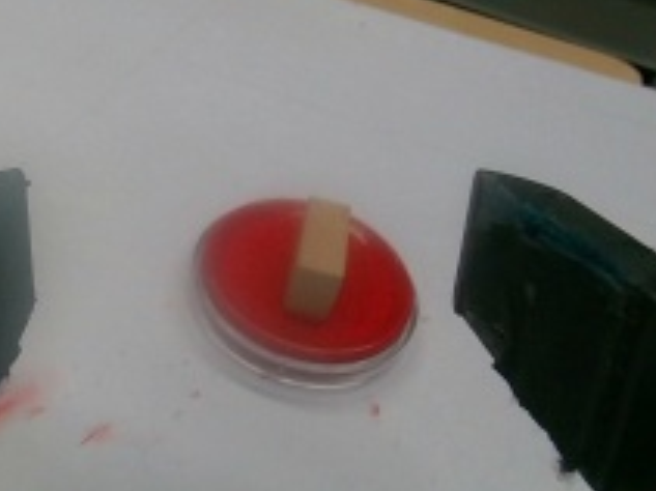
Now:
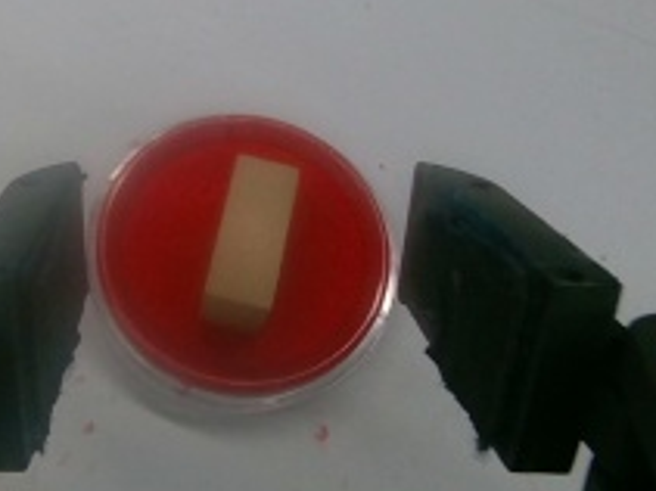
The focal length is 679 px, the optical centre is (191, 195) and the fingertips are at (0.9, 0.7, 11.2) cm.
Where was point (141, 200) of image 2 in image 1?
[233, 235]
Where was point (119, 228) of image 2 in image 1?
[217, 249]
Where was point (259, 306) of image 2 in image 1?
[329, 293]
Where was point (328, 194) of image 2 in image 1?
[368, 249]
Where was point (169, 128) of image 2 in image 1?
[249, 201]
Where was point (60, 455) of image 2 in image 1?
[173, 411]
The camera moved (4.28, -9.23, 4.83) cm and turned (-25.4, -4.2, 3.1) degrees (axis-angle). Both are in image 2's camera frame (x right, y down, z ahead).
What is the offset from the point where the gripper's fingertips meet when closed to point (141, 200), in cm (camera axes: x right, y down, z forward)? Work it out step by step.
In image 1: (233, 235)
Lens distortion: small
With the camera's turn undone = (233, 235) rotated by (25.4, 4.2, -3.1) degrees = (283, -85)
Parallax in y = -85 - 200 = -285 px
Pixels from centre = -85 - 195 = -280 px
Depth = (focal length * move down - pixels from centre * move ahead) / parallax = (679 * (-9.23) - (-280) * 4.83) / (-285) = (-6267.17 - (-1352.4)) / (-285) = -4914.77 / (-285) = 17.2 cm
Right of the camera = (x - centre x) * depth / focal length = (141 - 191) * 17.2 / 679 = -1.3 cm
Down from the camera = (y - centre y) * depth / focal length = (200 - 195) * 17.2 / 679 = 0.1 cm
From the fingertips = (right, down, depth) - fingertips = (-1.3, 0.1, 17.2) - (0.9, 0.7, 11.2) = (-2.2, -0.6, 6.0) cm
Between the fingers? no
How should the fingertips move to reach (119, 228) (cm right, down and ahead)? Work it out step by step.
In image 1: (217, 249)
Lens distortion: small
With the camera's turn undone = (217, 249) rotated by (25.4, 4.2, -3.1) degrees = (266, -67)
Parallax in y = -67 - 228 = -295 px
Pixels from centre = -67 - 195 = -262 px
Depth = (focal length * move down - pixels from centre * move ahead) / parallax = (679 * (-9.23) - (-262) * 4.83) / (-295) = (-6267.17 - (-1265.46)) / (-295) = -5001.71 / (-295) = 17.0 cm
Right of the camera = (x - centre x) * depth / focal length = (119 - 191) * 17.0 / 679 = -1.8 cm
Down from the camera = (y - centre y) * depth / focal length = (228 - 195) * 17.0 / 679 = 0.8 cm
From the fingertips = (right, down, depth) - fingertips = (-1.8, 0.8, 17.0) - (0.9, 0.7, 11.2) = (-2.7, 0.1, 5.8) cm
Between the fingers? no
